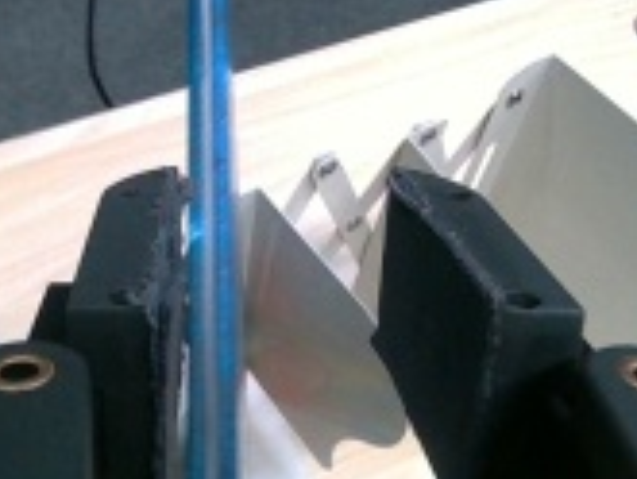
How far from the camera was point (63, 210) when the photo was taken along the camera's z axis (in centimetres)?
50.3

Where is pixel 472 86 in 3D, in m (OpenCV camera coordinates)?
(0.109, -0.111, 0.618)

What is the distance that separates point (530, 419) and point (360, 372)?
0.268m

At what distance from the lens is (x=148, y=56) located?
1.534 meters

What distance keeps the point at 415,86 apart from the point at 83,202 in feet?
0.829

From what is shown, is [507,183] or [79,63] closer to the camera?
[507,183]

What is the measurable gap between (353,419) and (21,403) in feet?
1.062

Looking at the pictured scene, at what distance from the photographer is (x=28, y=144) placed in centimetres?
52.8

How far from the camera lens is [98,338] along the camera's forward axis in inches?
2.85

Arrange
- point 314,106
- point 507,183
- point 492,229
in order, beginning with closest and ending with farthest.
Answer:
1. point 492,229
2. point 507,183
3. point 314,106

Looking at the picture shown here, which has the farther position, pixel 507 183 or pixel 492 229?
pixel 507 183

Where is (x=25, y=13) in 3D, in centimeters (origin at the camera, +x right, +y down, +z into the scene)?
(-57.5, -44.2, 155.9)

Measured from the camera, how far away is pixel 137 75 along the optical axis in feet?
4.930

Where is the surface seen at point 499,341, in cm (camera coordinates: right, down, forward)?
(1.6, 0.9, 8.0)

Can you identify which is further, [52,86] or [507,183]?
[52,86]

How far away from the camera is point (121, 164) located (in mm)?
530

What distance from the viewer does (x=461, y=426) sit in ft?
0.286

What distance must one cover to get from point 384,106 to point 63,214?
23.5 cm

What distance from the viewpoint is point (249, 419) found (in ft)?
1.440

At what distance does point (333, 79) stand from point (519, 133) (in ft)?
0.706

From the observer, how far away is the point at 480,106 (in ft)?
1.983

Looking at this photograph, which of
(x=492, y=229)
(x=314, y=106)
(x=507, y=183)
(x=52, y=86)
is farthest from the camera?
(x=52, y=86)

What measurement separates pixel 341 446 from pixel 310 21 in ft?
4.355
